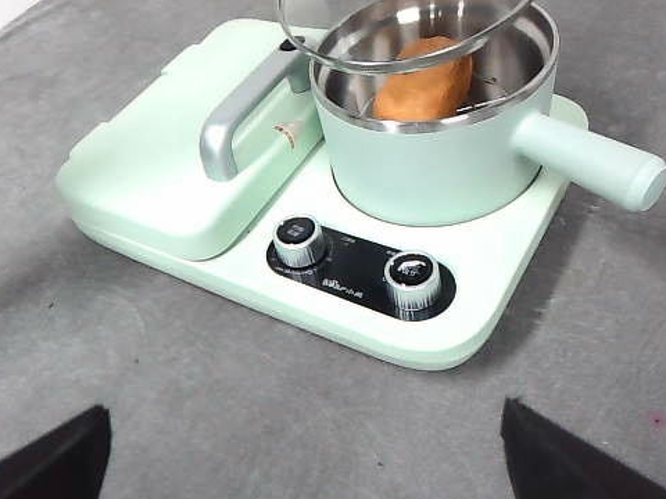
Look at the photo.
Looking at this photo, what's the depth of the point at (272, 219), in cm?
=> 45.5
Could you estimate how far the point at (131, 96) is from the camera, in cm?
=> 71.1
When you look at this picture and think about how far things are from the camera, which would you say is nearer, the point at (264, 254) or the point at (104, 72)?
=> point at (264, 254)
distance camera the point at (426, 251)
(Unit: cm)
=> 41.1
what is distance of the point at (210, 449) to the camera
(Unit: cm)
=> 40.0
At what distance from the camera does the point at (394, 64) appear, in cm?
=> 37.9
